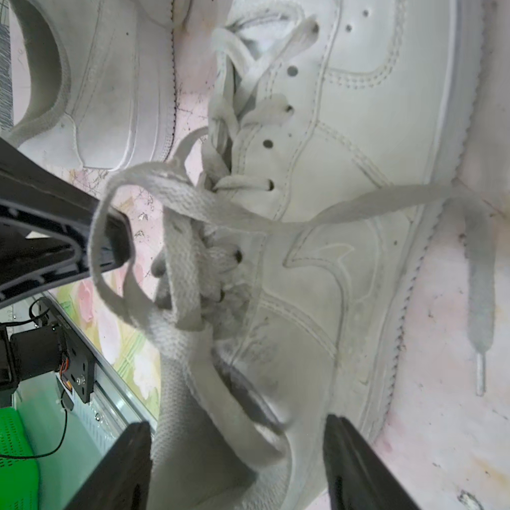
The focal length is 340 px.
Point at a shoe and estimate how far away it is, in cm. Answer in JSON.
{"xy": [99, 117], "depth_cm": 23.5}
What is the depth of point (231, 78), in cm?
12.8
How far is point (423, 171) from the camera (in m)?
0.124
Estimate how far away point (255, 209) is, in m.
0.113
